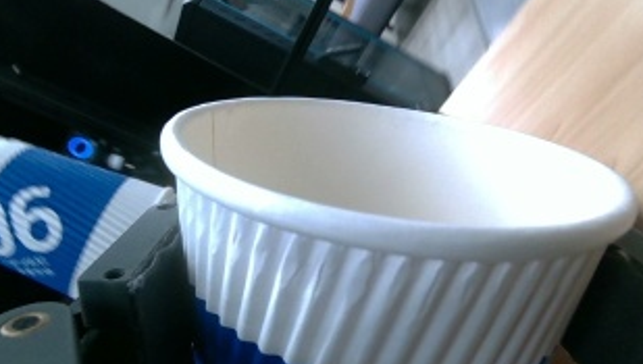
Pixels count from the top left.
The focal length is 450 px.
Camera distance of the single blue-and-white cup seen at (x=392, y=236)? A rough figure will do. 48 millimetres or so.
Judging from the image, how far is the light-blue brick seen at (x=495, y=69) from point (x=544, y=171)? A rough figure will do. I don't see the light-blue brick anywhere in the frame.
